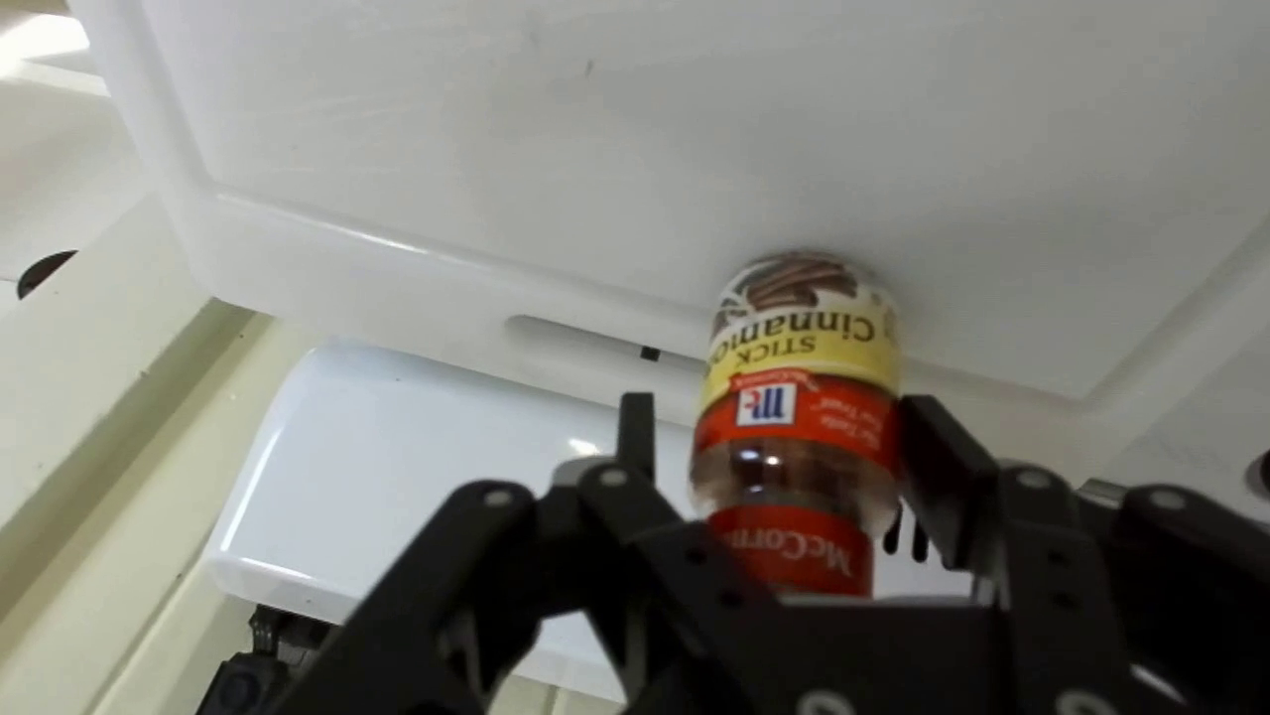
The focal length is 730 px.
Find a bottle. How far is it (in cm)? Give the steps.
Location: (791, 475)
Edge pixels: (701, 416), (895, 428)
Apparent span = √((895 - 701)² + (428 - 416)²) = 194 px
Actual span ≈ 3.9 cm
Distance from the camera = focal length · actual span / apparent span = 730 · 3.9 / 194 = 14.7 cm
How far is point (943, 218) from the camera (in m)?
0.158
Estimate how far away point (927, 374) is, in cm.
19.4
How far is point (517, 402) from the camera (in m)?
0.279
